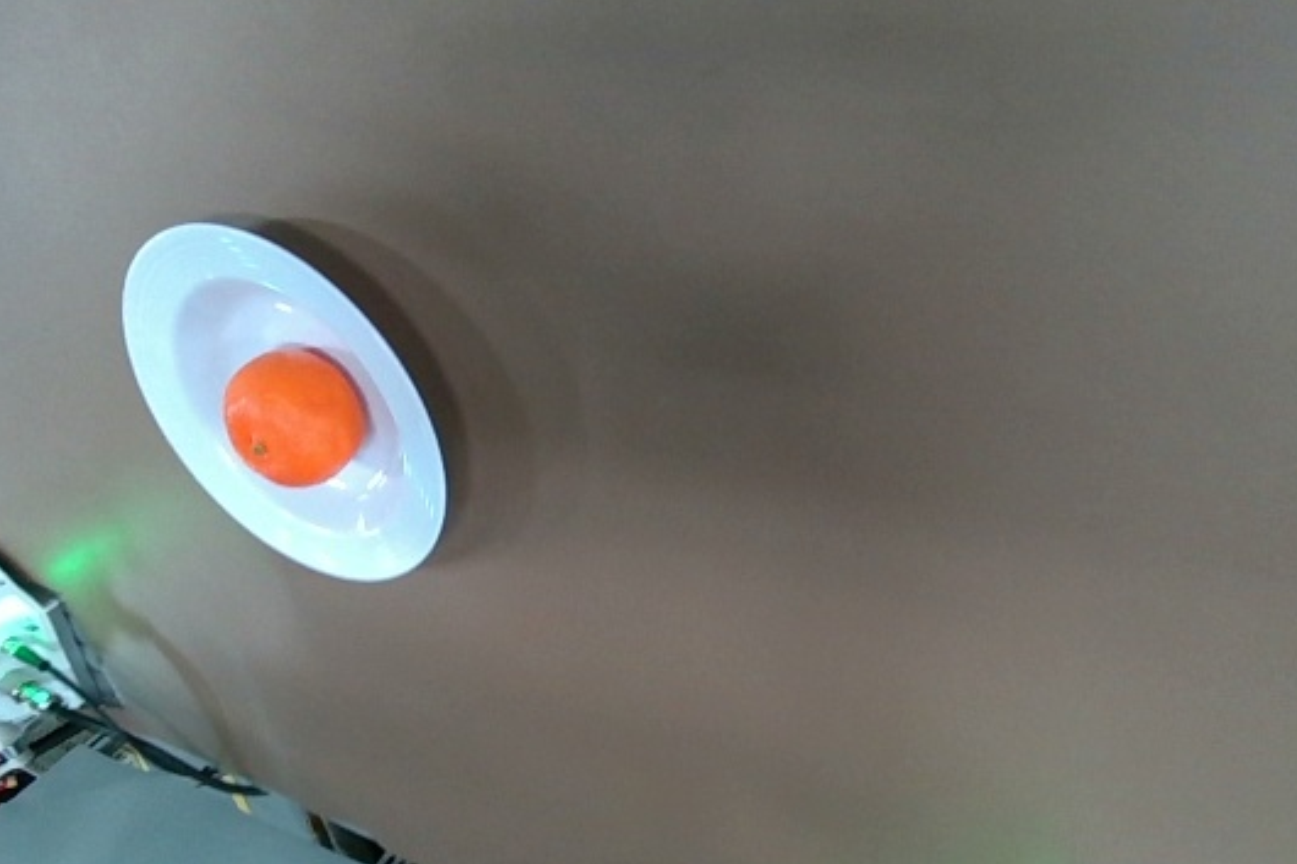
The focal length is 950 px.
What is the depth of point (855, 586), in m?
0.457
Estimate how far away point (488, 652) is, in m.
0.631
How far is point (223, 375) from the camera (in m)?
0.560
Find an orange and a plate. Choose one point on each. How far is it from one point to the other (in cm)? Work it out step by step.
Orange: pixel (292, 407), depth ≈ 48.8 cm
Plate: pixel (216, 294), depth ≈ 50.2 cm
Offset in the image plane ≈ 7.8 cm
Depth offset = 50.2 − 48.8 = 1.4 cm
Total distance = √(offset in the image plane² + depth offset²) = √(7.8² + 1.4²) = 7.9 cm
